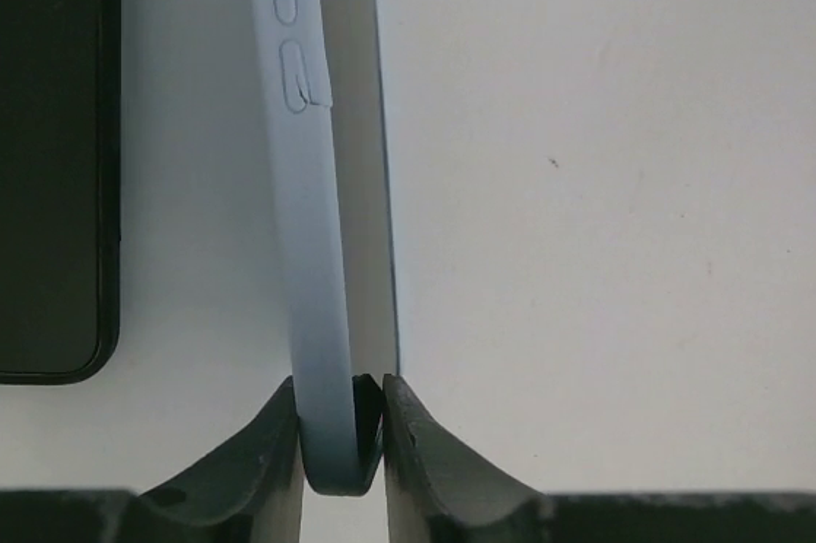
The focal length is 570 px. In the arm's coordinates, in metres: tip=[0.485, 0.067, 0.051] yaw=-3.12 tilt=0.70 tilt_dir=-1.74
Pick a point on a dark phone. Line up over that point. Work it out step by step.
Dark phone: at (0, 43)
Spot straight below the gripper: (346, 377)
Gap right in the image ≈ -0.080 m
Gap up in the image ≈ 0.083 m
Image right, in the arm's axes = (cos(yaw), sin(yaw)) = (cos(-3.12), sin(-3.12)) = (-1.000, -0.022)
Image up, in the arm's axes = (-sin(yaw), cos(yaw)) = (0.022, -1.000)
Move = gap right × image right + gap up × image up = -0.080 × (-1.000, -0.022) + 0.083 × (0.022, -1.000) = (0.082, -0.081) m
New position = tip + move = (0.485, 0.067) + (0.082, -0.081) = (0.567, -0.014) m
Length of the move = √(0.082² + (-0.081)²) = 0.115 m
Lined up before moving (within 0.02 m)? 0.115 ≥ 0.02, so no
